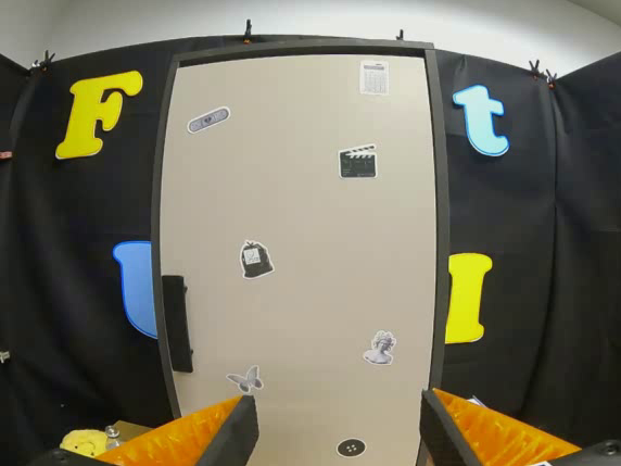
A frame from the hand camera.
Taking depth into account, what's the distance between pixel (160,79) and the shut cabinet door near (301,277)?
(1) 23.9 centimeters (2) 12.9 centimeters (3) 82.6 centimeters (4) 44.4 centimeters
3
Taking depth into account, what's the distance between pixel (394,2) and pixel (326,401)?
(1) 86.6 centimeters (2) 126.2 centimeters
2
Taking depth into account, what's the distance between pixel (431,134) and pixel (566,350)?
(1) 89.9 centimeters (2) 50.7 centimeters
1
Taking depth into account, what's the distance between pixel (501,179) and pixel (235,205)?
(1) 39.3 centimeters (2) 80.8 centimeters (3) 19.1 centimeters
2
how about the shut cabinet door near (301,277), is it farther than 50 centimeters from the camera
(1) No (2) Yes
1
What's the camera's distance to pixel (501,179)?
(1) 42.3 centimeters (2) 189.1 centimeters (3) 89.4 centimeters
3
